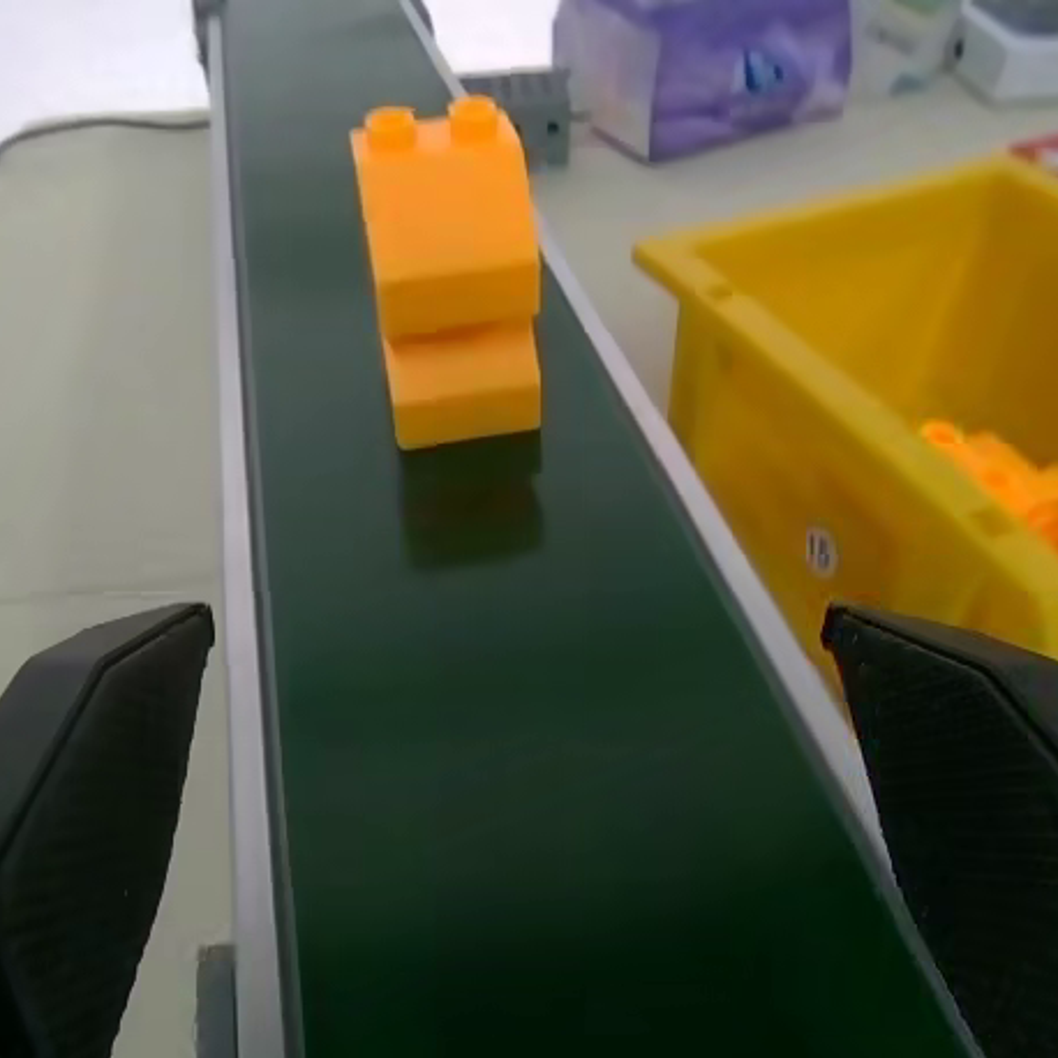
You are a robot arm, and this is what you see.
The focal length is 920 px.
A gripper closing on the block @ (444,183) needs an opening of about 30 mm.
The range from the camera to the block @ (444,183) is 162 mm.
